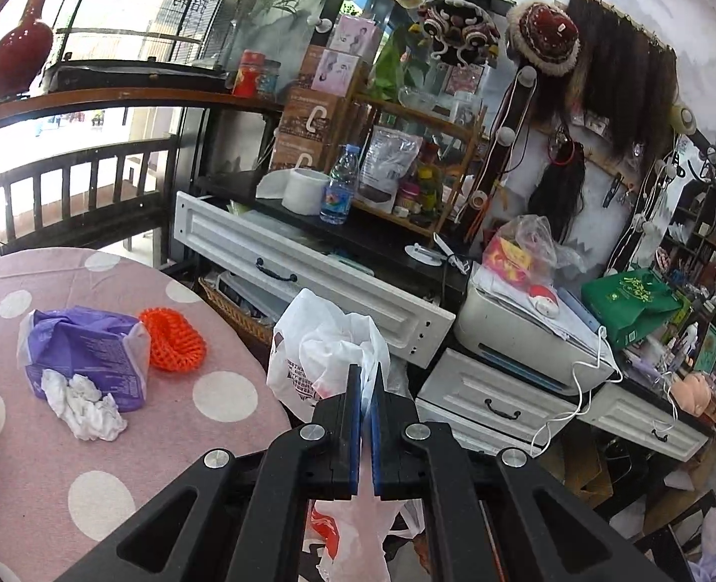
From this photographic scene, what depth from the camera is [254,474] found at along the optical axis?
6.6cm

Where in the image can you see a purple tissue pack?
(84, 349)

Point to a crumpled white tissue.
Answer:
[86, 406]

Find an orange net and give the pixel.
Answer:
(174, 341)

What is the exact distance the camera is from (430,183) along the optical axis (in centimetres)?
82.5

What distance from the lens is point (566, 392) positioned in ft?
1.960

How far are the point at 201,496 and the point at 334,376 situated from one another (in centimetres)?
7.4

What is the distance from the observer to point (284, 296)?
698 mm

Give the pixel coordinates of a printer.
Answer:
(524,344)

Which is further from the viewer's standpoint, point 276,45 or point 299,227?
point 276,45

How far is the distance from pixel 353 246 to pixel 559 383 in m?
0.584

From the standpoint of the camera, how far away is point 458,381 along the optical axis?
27.40 inches

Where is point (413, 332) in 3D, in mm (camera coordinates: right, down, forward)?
(114, 86, 621)

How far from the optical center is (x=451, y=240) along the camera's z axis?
0.863 meters

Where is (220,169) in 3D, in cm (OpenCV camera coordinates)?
(-62.4, -55.0, 121.9)

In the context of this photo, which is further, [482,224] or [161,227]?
[161,227]

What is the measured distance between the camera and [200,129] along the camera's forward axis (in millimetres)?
1070

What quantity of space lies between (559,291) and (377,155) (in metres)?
0.632

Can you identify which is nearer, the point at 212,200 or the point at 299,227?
the point at 299,227

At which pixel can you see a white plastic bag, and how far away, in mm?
(322, 354), 121 mm

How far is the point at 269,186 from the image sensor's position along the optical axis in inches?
28.60

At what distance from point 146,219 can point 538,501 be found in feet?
5.263

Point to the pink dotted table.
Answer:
[114,439]
